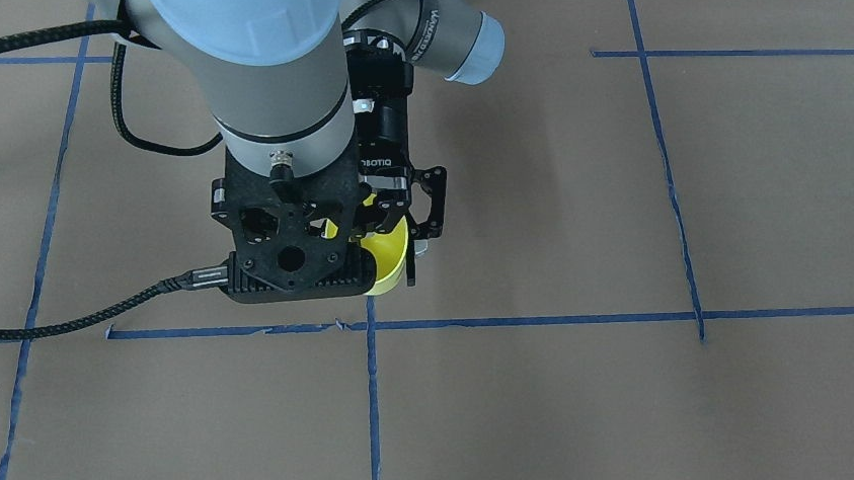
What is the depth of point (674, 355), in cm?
84.1
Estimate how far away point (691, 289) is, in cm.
87.7
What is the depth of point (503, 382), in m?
0.816
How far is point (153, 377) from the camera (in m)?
0.798
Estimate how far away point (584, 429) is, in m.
0.796
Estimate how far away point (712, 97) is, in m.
0.996
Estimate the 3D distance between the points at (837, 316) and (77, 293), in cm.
93.1
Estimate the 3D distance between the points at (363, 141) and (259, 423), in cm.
36.4
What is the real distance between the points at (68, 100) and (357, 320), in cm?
49.9
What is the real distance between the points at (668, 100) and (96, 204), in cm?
78.4
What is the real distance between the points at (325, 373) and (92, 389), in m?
0.261
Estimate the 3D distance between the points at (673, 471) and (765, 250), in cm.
31.4
